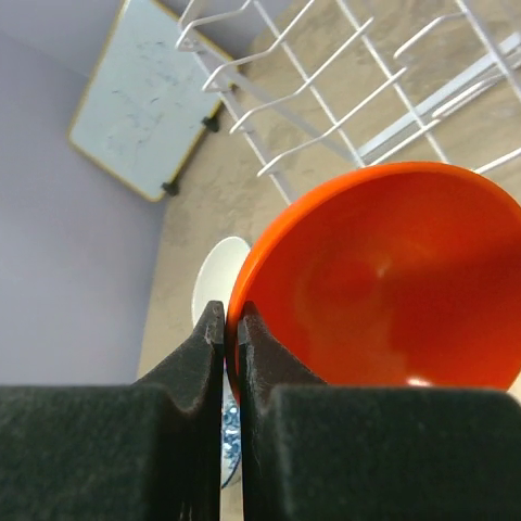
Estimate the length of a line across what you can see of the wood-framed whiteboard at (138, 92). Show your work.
Actual span ≈ 21.0 cm
Edge pixels: (96, 66), (202, 131)
Span in pixels = √((202 - 96)² + (131 - 66)²) = 124 px
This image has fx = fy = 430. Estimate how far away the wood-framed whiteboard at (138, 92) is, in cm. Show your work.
Distance from the camera = focal length × actual span / span in pixels = 430 × 21.0 / 124 = 72.8 cm
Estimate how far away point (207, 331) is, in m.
0.112
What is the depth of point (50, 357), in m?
0.716
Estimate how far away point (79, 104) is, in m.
0.762
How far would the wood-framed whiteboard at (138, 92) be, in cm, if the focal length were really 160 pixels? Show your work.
Distance from the camera = focal length × actual span / span in pixels = 160 × 21.0 / 124 = 27.1 cm
